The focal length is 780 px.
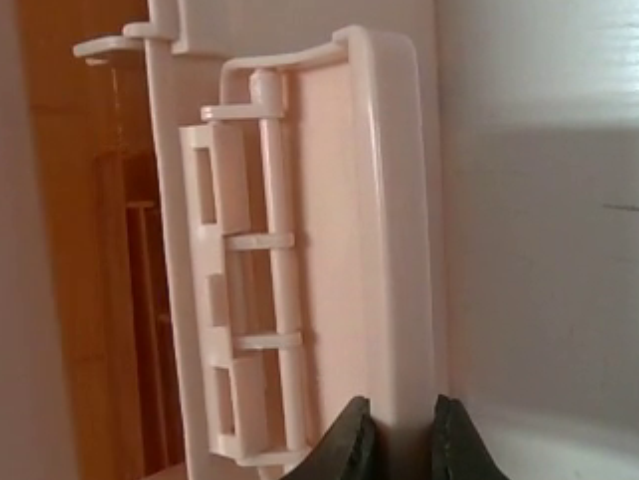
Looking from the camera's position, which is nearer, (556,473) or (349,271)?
(349,271)

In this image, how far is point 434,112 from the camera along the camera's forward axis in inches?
9.53

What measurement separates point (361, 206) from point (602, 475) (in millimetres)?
134

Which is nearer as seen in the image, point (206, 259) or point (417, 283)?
point (417, 283)

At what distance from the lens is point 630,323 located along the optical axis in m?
0.203

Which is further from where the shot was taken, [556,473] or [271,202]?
[556,473]

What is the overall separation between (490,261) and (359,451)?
13.1 centimetres

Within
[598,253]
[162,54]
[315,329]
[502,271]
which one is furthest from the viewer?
[502,271]

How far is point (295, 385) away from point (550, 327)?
0.099 meters

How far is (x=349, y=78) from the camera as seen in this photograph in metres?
0.137

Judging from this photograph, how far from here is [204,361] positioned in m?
0.159

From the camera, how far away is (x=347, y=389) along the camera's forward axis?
14.4 cm

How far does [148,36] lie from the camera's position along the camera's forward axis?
171 millimetres

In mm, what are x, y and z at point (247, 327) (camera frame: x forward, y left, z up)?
(157, 14, -17)

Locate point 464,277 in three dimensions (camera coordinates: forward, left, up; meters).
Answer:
(0.242, -0.046, -0.012)

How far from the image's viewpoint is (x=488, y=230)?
0.766 feet

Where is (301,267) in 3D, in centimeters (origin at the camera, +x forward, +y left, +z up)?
(15.3, 0.3, -0.5)

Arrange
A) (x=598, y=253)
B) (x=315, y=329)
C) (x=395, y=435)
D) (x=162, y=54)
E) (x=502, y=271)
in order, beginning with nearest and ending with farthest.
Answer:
(x=395, y=435), (x=315, y=329), (x=162, y=54), (x=598, y=253), (x=502, y=271)

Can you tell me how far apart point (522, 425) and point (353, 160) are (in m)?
0.130

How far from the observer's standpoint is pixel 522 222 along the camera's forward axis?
0.738 ft

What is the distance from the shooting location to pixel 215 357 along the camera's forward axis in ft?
0.513

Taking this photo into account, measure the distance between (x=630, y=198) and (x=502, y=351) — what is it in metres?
0.063

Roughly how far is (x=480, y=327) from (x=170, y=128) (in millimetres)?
119
